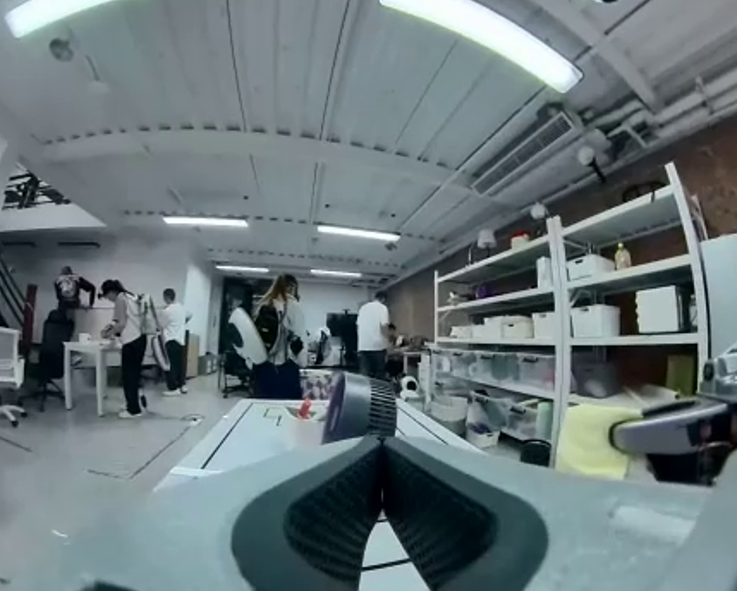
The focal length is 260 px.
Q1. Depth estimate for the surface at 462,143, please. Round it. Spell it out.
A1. two hundred thirty-five centimetres

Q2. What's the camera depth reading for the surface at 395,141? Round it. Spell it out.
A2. two hundred forty-two centimetres

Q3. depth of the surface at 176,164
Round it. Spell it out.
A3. two hundred fifty-seven centimetres

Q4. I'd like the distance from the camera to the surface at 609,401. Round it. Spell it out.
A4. one hundred twenty-eight centimetres

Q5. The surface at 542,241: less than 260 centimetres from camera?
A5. yes

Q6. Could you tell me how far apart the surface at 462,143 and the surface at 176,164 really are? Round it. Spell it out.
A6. three hundred twenty-six centimetres

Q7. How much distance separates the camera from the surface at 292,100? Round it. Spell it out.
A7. one hundred ninety-two centimetres

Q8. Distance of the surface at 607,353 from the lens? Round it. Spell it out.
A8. one hundred seventy-eight centimetres

